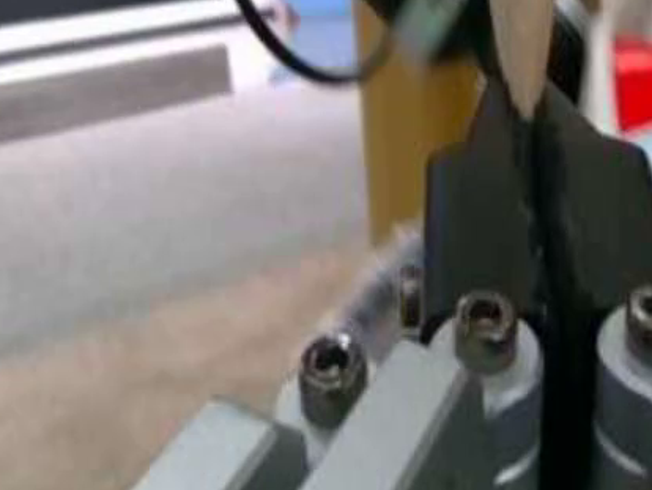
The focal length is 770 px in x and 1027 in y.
Question: Depth to pixel column 526, row 22, please. Report lengths in metres. Answer in a sentence.
Answer: I'd say 0.123 m.

Question: So how far away from us is pixel column 88, row 394 in this picture (metres)? Answer in a sentence.
Answer: That's 1.160 m.

Question: How far apart, point to point, are pixel column 523, row 89 and pixel column 526, row 22 (metres)? Tell me briefly.
Answer: ~0.009 m

